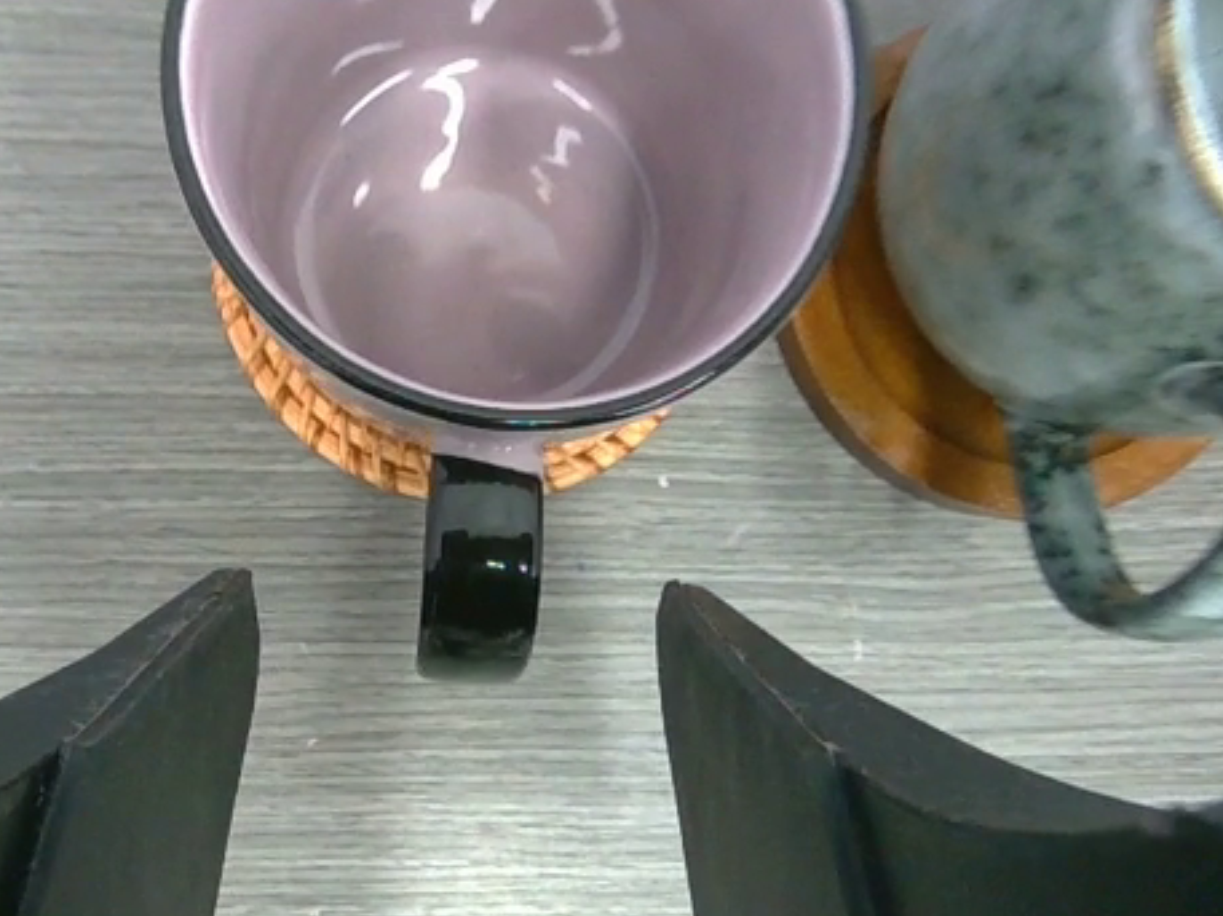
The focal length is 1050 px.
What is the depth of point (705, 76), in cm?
16.3
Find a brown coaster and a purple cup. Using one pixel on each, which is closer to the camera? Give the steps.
Brown coaster: pixel (876, 381), depth ≈ 21.6 cm
Purple cup: pixel (517, 92), depth ≈ 18.9 cm
Compare the depths: 18.9 < 21.6
Closer to the camera: purple cup
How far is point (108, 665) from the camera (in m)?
0.106
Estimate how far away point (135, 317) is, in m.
0.216
